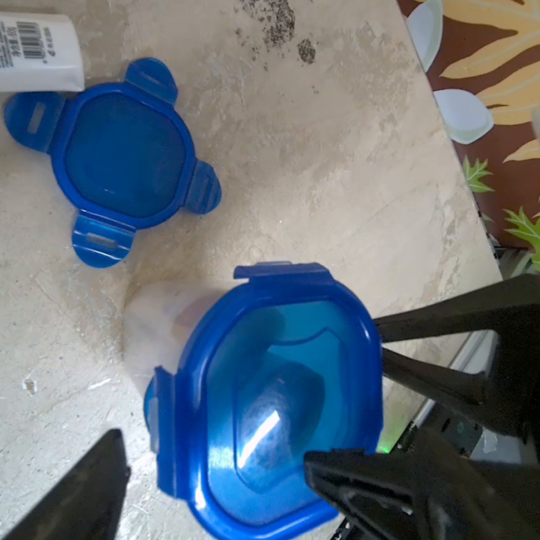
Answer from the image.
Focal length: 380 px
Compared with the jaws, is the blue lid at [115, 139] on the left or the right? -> left
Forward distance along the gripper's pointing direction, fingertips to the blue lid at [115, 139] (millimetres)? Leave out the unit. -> 172
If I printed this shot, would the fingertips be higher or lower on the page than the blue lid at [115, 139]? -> lower
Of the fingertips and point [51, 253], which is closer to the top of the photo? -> point [51, 253]
